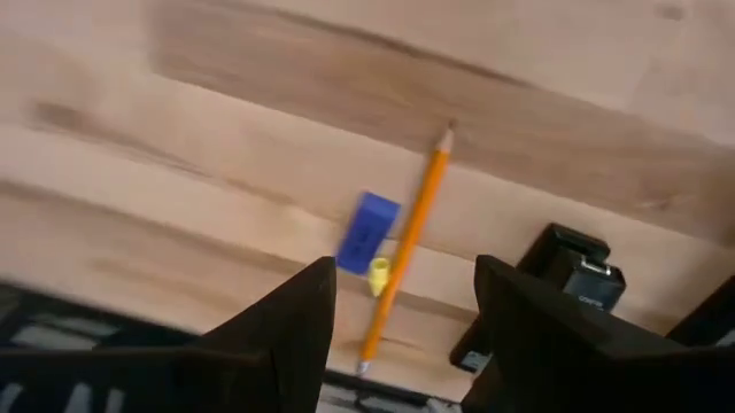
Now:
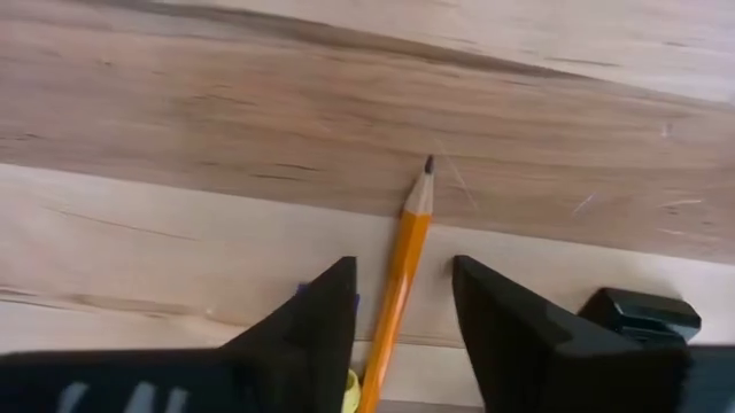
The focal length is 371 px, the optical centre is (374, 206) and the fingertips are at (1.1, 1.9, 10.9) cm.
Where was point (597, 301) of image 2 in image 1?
[547, 230]
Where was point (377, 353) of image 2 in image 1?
[402, 250]
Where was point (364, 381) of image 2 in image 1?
[393, 270]
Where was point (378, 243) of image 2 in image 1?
[414, 171]
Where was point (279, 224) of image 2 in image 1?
[360, 151]
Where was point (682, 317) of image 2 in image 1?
[597, 246]
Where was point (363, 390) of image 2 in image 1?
[391, 276]
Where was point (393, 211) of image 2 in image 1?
[426, 150]
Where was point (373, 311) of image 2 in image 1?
[404, 219]
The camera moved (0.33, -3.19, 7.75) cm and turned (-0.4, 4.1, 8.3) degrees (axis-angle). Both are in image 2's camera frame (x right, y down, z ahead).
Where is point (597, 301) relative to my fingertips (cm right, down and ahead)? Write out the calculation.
Match in image 1: (547, 230)
Lens distortion: small
Without the rotation = (547, 230) rotated by (0.4, -4.1, -8.3) degrees = (517, 204)
Disparity in y = 204 − 301 = -97 px
Pixels from centre = 204 − 206 = -2 px
Depth = (focal length × move down − pixels from centre × move ahead) ÷ disparity = (371 × (-3.19) − (-2) × 7.75) ÷ (-97) = (-1183.49 − (-15.5)) ÷ (-97) = -1167.99 ÷ (-97) = 12.0 cm
Right of the camera = (x − centre x) × depth ÷ focal length = (597 − 374) × 12.0 ÷ 371 = 7.2 cm
Down from the camera = (y − centre y) × depth ÷ focal length = (301 − 206) × 12.0 ÷ 371 = 3.1 cm
From the fingertips = (right, down, depth) − fingertips = (7.2, 3.1, 12.0) − (1.1, 1.9, 10.9) = (6.1, 1.2, 1.1) cm
Between the fingers? no
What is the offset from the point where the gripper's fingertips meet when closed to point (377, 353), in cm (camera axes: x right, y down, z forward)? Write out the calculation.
Match in image 1: (402, 250)
Lens distortion: small
Without the rotation = (402, 250) rotated by (0.4, -4.1, -8.3) degrees = (381, 245)
Disparity in y = 245 − 353 = -108 px
Pixels from centre = 245 − 206 = 39 px
Depth = (focal length × move down − pixels from centre × move ahead) ÷ disparity = (371 × (-3.19) − 39 × 7.75) ÷ (-108) = (-1183.49 − 302.25) ÷ (-108) = -1485.74 ÷ (-108) = 13.8 cm
Right of the camera = (x − centre x) × depth ÷ focal length = (377 − 374) × 13.8 ÷ 371 = 0.1 cm
Down from the camera = (y − centre y) × depth ÷ focal length = (353 − 206) × 13.8 ÷ 371 = 5.5 cm
From the fingertips = (right, down, depth) − fingertips = (0.1, 5.5, 13.8) − (1.1, 1.9, 10.9) = (-1.0, 3.6, 2.9) cm
Between the fingers? no
